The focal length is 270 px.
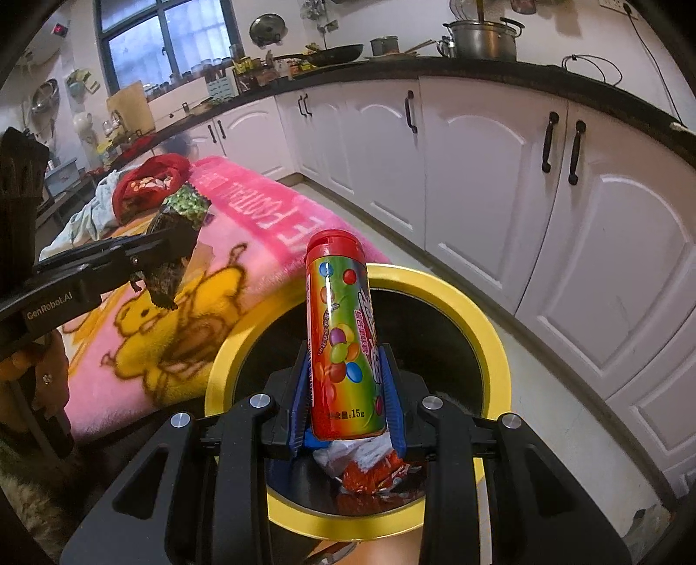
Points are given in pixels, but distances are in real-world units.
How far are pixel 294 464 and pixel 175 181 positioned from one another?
2.003 feet

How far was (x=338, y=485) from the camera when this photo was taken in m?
0.314

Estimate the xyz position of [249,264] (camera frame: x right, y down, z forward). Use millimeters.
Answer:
(-100, -21, 265)

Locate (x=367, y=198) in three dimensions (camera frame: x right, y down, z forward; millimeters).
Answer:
(91, -373, 1111)

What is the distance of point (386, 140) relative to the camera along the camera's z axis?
780mm

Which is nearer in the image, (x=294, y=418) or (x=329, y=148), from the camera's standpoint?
(x=294, y=418)

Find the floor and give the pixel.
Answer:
(565, 391)

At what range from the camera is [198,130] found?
1220 millimetres

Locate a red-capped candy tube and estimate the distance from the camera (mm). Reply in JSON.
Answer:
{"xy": [342, 330], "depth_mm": 99}

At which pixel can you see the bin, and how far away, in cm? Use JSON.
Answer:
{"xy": [483, 322], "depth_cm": 21.8}

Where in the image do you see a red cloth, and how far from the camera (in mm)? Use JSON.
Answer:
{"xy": [152, 182], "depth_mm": 444}

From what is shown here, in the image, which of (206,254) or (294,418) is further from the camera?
(206,254)

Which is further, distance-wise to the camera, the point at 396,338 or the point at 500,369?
the point at 396,338

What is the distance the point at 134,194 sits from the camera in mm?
447

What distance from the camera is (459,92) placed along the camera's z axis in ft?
1.459

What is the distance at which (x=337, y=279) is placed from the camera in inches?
4.31

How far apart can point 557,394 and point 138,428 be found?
90.2cm

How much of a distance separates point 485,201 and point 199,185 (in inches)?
27.14

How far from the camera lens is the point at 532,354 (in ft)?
2.111

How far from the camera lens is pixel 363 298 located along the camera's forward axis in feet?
0.364

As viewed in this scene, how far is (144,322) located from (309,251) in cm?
23.1
